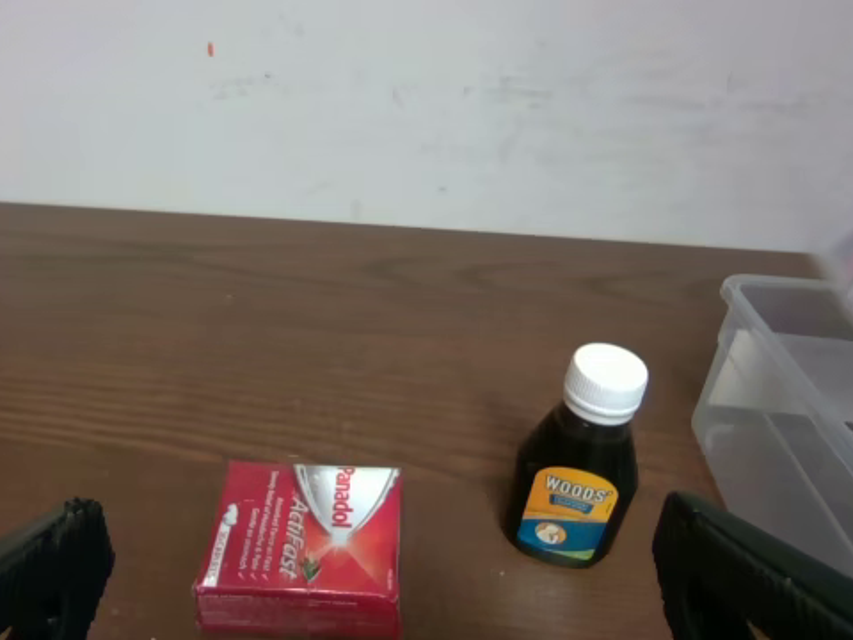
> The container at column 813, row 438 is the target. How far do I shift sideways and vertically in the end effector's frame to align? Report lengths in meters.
right by 0.191 m and down by 0.080 m
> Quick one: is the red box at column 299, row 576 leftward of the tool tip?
yep
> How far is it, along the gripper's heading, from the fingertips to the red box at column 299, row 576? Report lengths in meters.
0.096 m
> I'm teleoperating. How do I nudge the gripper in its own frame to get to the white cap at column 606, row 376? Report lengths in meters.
right by 0.095 m, down by 0.048 m and forward by 0.126 m
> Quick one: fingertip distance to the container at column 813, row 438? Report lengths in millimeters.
244 mm
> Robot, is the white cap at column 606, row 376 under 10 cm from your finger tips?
nope
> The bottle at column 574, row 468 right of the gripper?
yep
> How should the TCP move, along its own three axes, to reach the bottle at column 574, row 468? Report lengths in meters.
right by 0.089 m, down by 0.092 m and forward by 0.123 m
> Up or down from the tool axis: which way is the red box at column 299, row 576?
down
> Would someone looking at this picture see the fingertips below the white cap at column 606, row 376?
yep
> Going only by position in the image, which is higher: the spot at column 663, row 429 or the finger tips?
the spot at column 663, row 429
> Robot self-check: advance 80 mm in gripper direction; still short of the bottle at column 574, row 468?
yep
